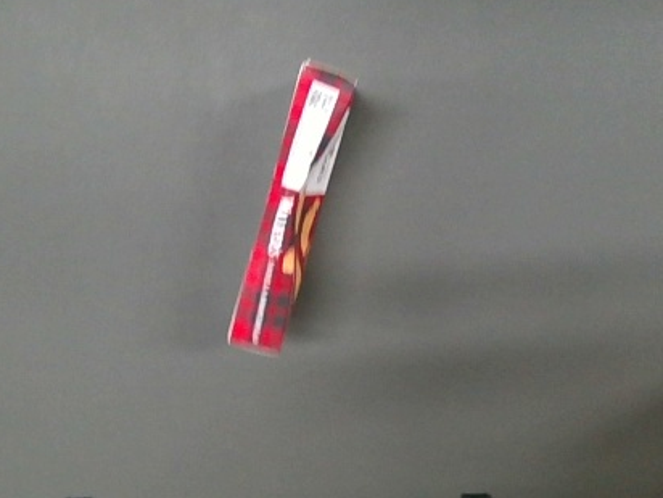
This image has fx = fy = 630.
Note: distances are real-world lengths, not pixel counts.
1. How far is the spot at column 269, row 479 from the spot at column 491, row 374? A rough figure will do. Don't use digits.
Twenty-four centimetres
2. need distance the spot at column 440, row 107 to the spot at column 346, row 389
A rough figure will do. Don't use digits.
Twenty-seven centimetres
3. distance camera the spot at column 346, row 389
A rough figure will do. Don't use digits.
Fifty-nine centimetres
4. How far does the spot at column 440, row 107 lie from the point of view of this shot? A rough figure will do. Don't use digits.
Fifty-four centimetres
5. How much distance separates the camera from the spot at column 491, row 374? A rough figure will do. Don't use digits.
Fifty-nine centimetres
